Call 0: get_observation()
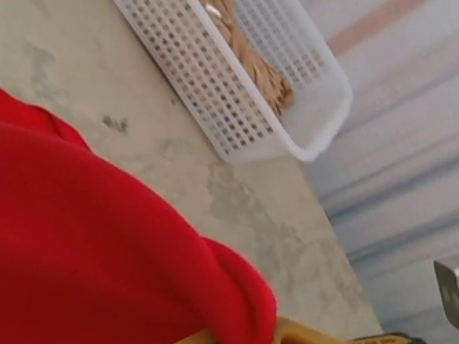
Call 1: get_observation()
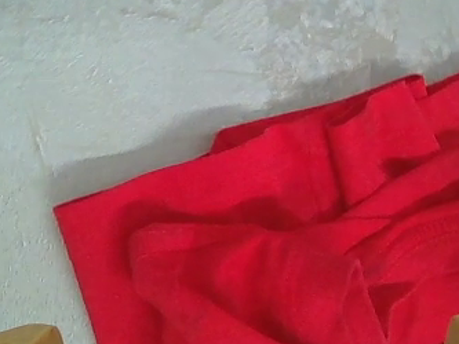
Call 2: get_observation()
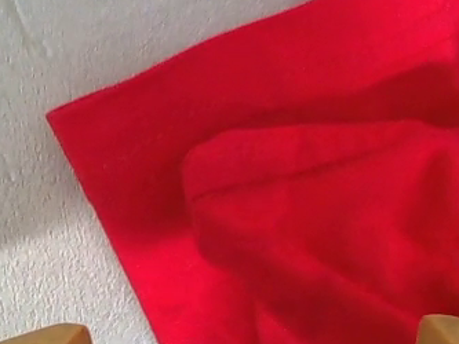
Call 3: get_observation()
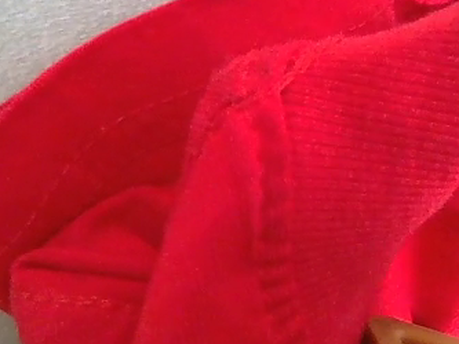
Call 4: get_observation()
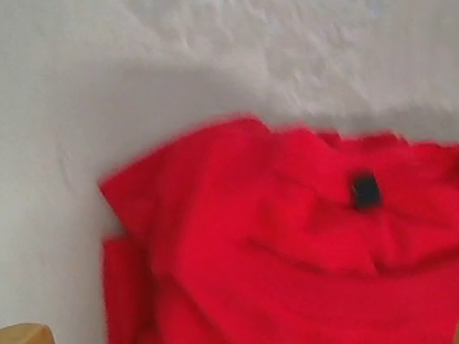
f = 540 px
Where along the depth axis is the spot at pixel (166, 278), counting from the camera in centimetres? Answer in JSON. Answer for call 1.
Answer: {"estimate_cm": 19.3}
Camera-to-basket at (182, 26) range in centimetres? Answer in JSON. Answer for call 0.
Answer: {"estimate_cm": 54.0}
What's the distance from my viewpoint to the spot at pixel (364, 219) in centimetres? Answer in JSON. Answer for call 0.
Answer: {"estimate_cm": 80.6}
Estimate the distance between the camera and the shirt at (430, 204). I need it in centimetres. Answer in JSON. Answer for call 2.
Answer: {"estimate_cm": 10.6}
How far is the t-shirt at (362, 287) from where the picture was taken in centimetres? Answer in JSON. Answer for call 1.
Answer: {"estimate_cm": 21.0}
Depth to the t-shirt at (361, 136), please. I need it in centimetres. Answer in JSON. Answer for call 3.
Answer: {"estimate_cm": 6.2}
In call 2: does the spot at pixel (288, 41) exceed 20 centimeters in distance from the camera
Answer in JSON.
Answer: {"estimate": false}
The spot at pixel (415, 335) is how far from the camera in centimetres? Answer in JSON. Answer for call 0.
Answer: {"estimate_cm": 79.1}
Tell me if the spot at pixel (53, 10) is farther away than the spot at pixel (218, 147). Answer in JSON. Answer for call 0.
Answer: {"estimate": false}
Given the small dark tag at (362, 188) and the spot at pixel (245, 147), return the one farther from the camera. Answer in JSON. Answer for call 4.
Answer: {"estimate": "small dark tag at (362, 188)"}
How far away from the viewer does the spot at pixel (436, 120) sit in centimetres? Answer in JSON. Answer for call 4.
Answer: {"estimate_cm": 33.9}
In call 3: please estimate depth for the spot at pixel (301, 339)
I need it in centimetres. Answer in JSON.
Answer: {"estimate_cm": 6.4}
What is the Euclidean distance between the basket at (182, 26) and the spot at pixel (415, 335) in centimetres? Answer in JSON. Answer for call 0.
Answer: {"estimate_cm": 56.2}
